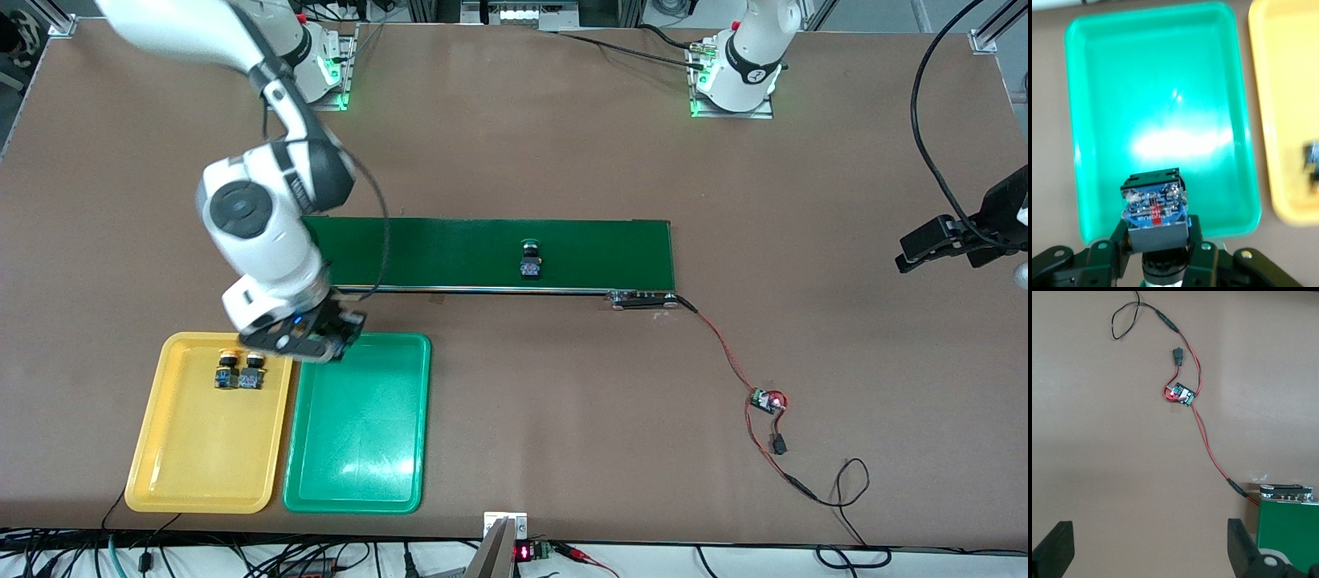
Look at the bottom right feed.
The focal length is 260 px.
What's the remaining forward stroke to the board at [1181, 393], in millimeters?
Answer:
420
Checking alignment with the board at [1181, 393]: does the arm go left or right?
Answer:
right
